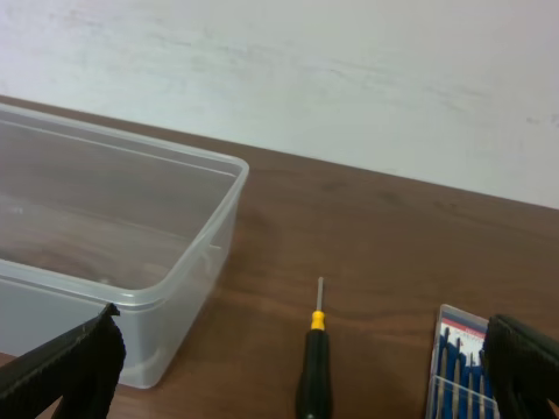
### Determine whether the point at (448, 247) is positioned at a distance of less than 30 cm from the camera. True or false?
false

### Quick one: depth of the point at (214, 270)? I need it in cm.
32.9 cm

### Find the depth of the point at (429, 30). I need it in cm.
46.8 cm

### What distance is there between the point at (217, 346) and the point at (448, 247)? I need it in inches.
12.0 in

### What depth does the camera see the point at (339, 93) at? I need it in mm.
528 mm

